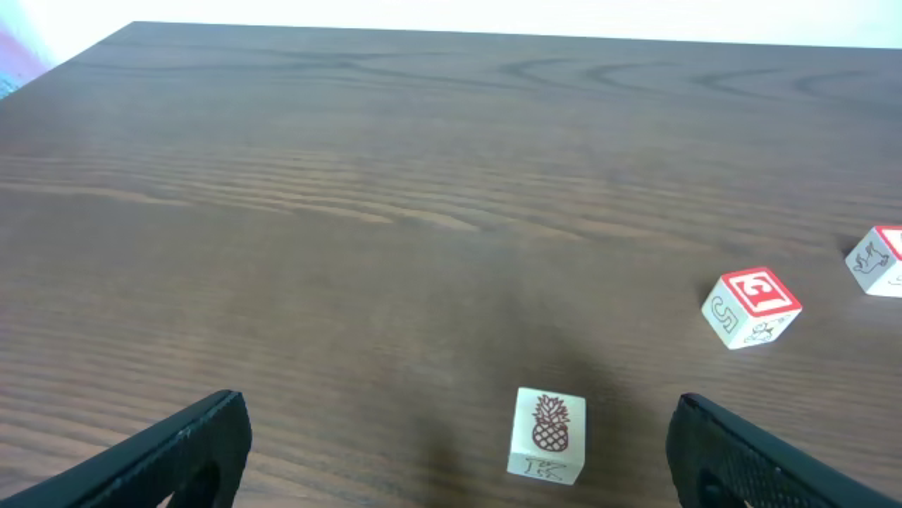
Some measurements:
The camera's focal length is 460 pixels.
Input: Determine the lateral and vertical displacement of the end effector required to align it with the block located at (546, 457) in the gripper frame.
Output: 4 centimetres right; 8 centimetres down
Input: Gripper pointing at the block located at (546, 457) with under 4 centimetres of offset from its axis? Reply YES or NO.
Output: NO
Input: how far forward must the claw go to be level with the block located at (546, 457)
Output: 6 centimetres
